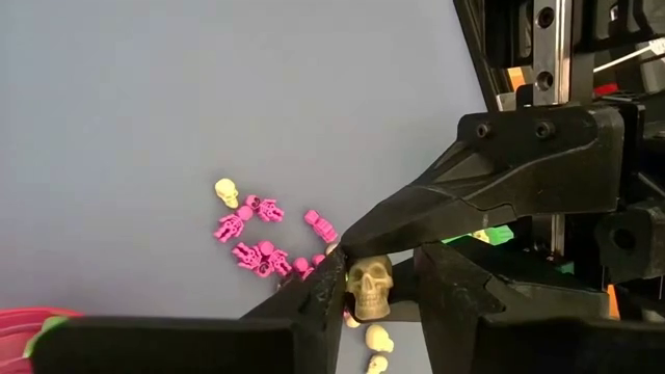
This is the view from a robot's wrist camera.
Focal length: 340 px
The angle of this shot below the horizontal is 54 degrees.
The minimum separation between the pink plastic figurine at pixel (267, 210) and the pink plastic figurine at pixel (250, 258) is 2.5 centimetres.
